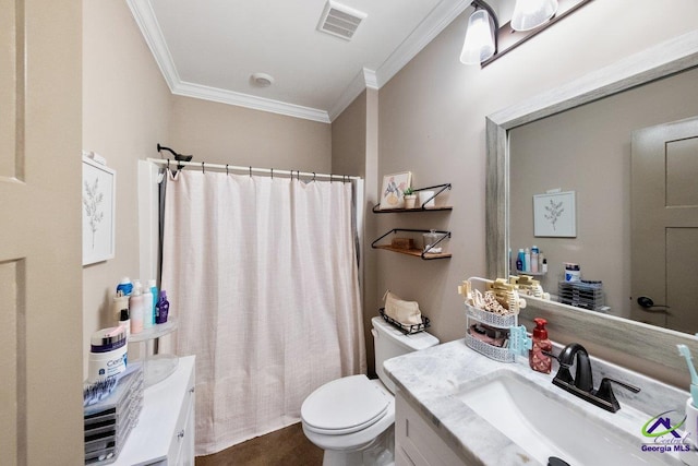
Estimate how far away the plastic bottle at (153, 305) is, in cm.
118.1
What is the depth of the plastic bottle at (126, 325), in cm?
101.6
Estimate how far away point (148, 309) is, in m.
1.125
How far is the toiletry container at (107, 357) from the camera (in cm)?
74.9
